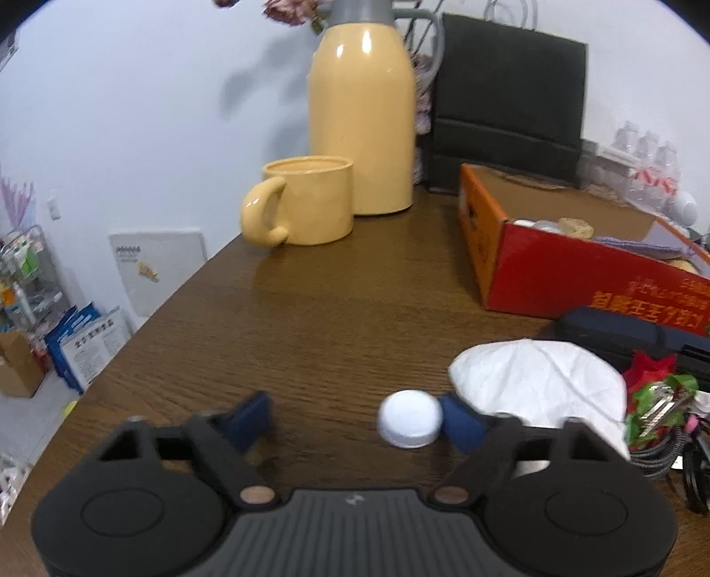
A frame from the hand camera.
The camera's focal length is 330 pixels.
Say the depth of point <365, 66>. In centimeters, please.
From where the picture was taken, point <365, 66> is about 29.4 cm away.
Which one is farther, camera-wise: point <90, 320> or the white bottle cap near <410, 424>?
Depth comparison of point <90, 320> and the white bottle cap near <410, 424>: the farther is point <90, 320>.
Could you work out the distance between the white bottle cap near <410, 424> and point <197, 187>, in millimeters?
The distance from the white bottle cap near <410, 424> to point <197, 187> is 816 mm.
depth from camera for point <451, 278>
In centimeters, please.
Point <451, 278> lies at roughly 27.9 cm from the camera.
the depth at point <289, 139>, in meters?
From the viewpoint of this photo, point <289, 139> is 0.617 m away.
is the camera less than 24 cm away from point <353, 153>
nope
